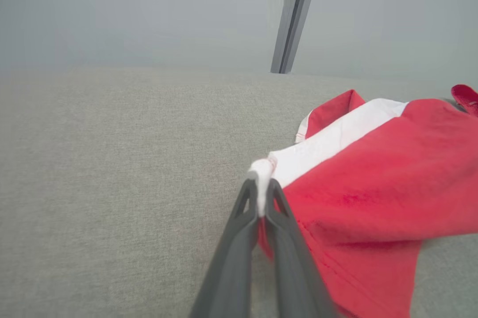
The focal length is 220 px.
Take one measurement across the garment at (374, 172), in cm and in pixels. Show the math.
Physical size ≈ 15.7 cm
Opposite edges: (309, 114), (443, 235)
Apparent size = sqrt((443 - 309)^2 + (235 - 114)^2) = 181 px
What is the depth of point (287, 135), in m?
0.23
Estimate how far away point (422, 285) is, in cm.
15.3
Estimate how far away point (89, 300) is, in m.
0.11
